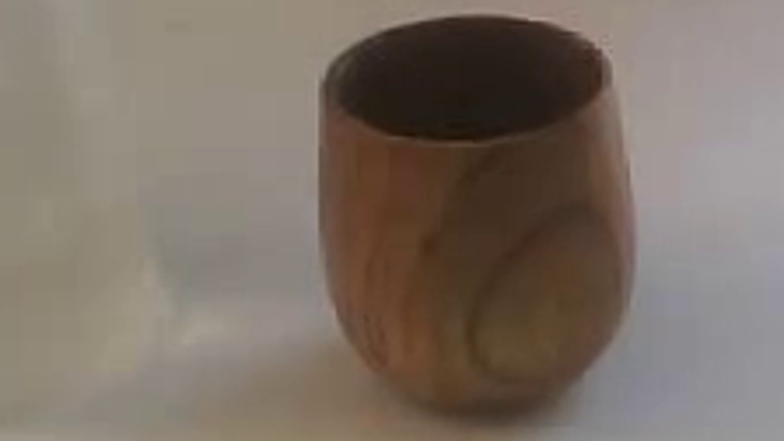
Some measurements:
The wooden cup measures 7.9 centimeters across.
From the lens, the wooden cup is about 41.2 centimeters away.
